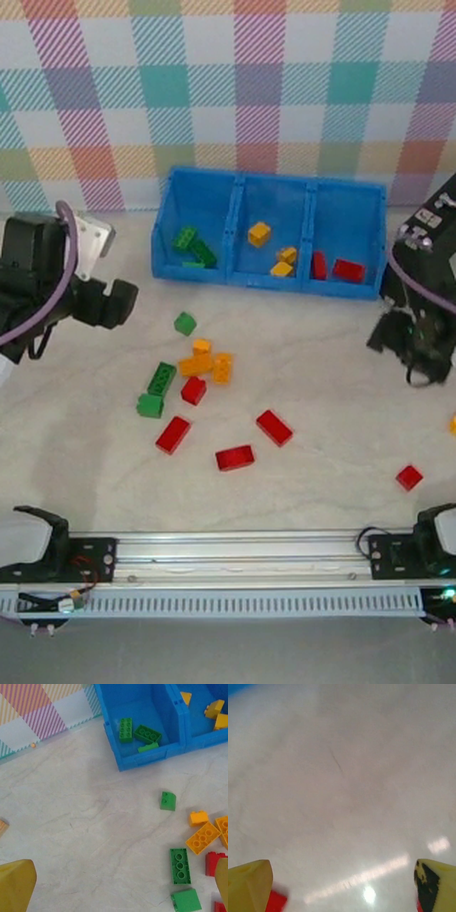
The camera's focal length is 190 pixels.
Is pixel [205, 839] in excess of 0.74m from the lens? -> no
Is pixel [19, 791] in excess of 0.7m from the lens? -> no
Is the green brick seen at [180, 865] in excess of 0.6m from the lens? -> no
